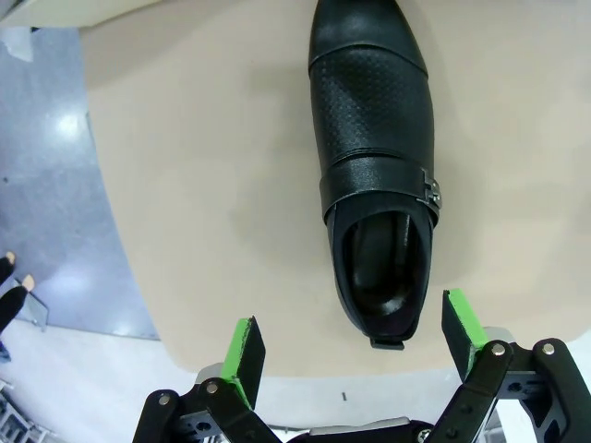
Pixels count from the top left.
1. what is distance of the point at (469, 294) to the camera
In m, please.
0.320 m
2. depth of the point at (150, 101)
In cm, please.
26.2 cm
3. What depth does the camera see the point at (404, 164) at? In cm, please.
18.8 cm
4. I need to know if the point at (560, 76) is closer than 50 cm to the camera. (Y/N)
Y
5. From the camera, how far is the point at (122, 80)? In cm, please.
25.5 cm
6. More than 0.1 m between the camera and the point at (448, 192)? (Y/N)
Y
